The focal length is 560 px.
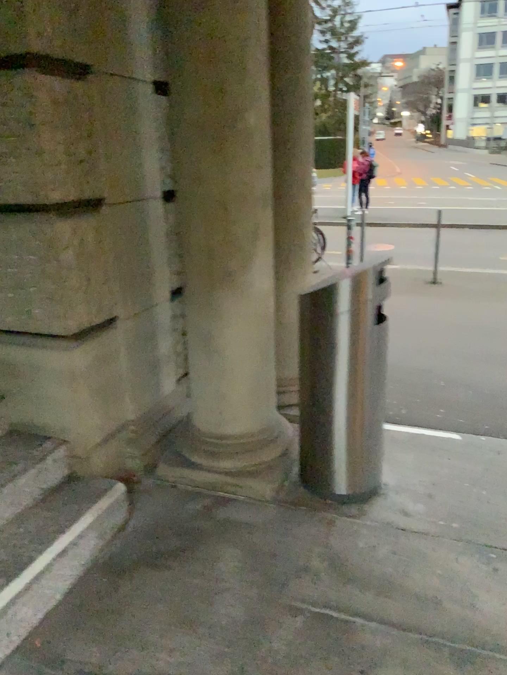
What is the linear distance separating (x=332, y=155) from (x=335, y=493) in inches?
67.0

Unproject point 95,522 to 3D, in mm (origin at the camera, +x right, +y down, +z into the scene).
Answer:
(-586, 716, 2086)

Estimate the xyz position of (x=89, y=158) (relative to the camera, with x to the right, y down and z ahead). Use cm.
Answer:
(-63, -67, 217)

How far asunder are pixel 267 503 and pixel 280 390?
503mm

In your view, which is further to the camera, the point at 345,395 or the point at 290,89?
the point at 290,89

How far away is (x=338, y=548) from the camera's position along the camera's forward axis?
2.13 meters

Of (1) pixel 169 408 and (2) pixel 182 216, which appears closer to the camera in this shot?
(2) pixel 182 216

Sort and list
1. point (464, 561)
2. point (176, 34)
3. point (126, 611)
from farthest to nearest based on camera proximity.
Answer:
point (176, 34), point (464, 561), point (126, 611)

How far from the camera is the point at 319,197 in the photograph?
291 cm

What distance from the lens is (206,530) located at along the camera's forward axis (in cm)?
225

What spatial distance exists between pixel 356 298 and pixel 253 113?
810mm

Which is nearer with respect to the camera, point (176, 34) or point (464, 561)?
point (464, 561)

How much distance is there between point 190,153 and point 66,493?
1.45m

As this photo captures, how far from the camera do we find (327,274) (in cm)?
305

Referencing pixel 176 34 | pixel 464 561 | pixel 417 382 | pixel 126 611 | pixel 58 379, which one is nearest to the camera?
pixel 126 611

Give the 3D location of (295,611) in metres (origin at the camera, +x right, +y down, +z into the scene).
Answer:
(0.14, 0.92, 1.84)

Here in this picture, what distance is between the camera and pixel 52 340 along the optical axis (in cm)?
230

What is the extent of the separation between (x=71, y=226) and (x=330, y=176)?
1418 mm

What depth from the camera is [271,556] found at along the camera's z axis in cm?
210

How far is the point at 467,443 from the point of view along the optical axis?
2924 mm

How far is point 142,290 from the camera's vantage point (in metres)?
2.63

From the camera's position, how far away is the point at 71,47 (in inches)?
81.1

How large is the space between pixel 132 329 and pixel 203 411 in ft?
1.65
